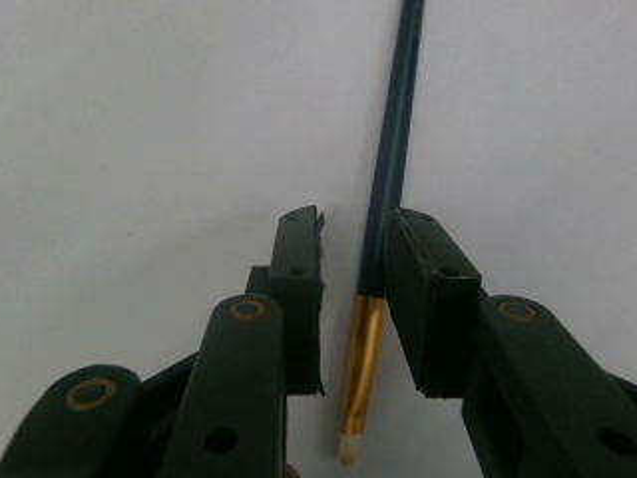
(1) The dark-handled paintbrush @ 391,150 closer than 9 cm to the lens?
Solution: No
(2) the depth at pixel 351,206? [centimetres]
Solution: Somewhere near 12.1 cm.
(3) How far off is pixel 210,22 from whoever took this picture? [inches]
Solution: Roughly 4.8 in from the viewpoint.
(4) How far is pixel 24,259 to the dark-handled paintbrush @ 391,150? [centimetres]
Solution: My estimate is 10.5 cm.
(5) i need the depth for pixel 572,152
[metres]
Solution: 0.124 m from the camera.
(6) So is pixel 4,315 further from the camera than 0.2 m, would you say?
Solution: No
